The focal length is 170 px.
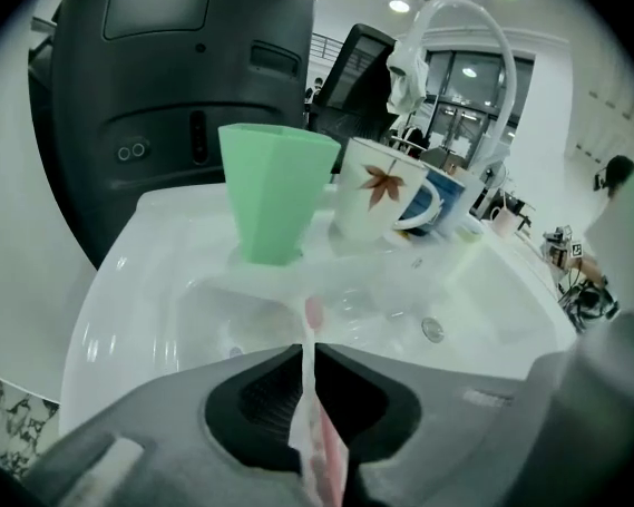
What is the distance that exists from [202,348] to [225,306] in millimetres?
36

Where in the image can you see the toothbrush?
(320, 452)

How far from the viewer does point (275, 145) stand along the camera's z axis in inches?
2.59

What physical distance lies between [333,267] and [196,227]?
135 mm

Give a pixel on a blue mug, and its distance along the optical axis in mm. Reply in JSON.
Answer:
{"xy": [446, 201], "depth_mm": 180}

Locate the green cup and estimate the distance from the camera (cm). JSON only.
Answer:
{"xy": [274, 191], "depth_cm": 8.4}

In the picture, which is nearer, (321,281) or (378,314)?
(321,281)

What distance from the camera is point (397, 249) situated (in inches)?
7.78

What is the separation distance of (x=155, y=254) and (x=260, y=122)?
32.2 centimetres

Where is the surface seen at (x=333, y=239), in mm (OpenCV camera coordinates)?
(17, -15, 174)

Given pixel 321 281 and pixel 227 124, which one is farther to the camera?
pixel 227 124

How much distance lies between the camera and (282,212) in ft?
0.316

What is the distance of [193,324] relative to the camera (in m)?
0.087

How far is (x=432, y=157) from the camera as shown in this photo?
6.056 ft

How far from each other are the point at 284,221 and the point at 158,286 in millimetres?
96

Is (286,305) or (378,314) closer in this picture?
(286,305)

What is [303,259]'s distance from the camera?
0.146m

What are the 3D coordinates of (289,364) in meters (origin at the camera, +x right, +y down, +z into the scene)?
(-0.015, 0.061, 0.080)

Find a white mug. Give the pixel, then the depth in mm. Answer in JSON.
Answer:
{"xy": [377, 191], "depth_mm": 130}

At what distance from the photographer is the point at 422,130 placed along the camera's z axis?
4042mm

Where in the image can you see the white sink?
(125, 303)

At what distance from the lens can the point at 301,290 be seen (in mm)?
154
